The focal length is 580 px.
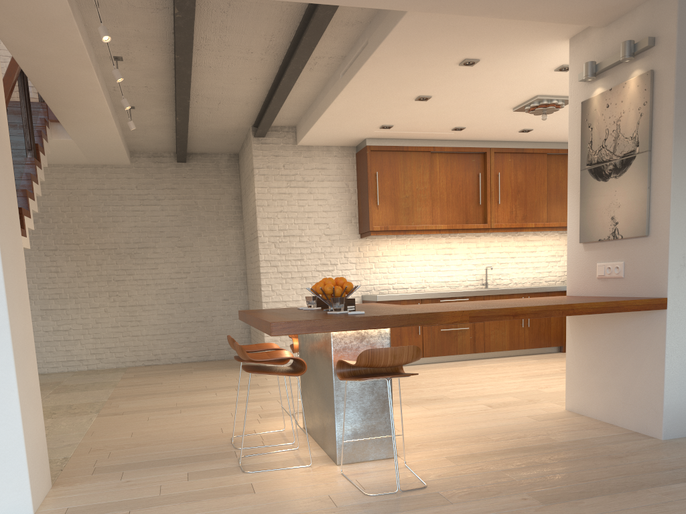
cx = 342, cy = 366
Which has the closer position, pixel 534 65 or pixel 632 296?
pixel 632 296

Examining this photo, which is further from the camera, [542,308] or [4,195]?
[542,308]

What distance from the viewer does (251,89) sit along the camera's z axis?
5816 mm

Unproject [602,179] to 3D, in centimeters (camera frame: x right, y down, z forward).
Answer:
(181, -130, 408)

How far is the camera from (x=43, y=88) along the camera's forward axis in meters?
5.00

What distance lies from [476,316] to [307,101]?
409 cm

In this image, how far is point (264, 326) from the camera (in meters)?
3.23

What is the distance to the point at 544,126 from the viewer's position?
688cm

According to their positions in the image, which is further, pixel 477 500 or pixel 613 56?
pixel 613 56

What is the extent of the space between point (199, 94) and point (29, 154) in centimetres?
178

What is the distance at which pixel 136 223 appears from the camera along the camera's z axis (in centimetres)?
834

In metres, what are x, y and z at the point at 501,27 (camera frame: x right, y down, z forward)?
(1.10, -2.36, 4.07)

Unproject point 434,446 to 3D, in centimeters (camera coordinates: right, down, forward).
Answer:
(60, 54, 386)

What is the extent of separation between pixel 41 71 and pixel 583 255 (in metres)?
4.47

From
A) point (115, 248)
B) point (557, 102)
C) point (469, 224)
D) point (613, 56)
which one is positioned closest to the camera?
point (613, 56)

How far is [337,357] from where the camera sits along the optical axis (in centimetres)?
347

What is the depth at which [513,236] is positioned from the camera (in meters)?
8.25

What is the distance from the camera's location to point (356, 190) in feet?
24.8

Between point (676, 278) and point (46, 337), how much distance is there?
7.75 metres

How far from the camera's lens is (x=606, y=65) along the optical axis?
3.92m

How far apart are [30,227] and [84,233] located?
3.02m

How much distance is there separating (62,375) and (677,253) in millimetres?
7378

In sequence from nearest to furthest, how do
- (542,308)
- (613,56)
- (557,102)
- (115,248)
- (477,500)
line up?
(477,500) < (542,308) < (613,56) < (557,102) < (115,248)
